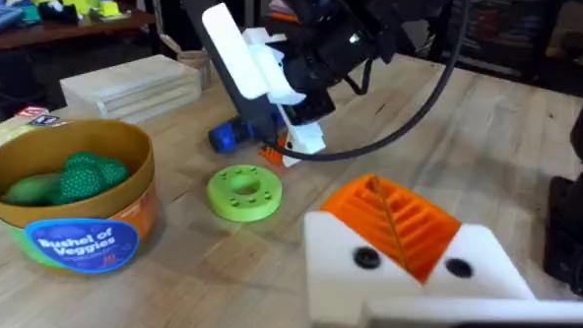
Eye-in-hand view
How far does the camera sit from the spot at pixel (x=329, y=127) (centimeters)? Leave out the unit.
59.9
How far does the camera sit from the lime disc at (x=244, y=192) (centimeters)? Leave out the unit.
42.9
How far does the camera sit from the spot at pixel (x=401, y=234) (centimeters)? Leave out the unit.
13.0
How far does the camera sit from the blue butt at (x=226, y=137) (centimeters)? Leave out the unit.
48.7
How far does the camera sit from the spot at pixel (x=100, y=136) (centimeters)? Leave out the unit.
37.3
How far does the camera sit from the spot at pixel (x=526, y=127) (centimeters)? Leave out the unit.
65.3
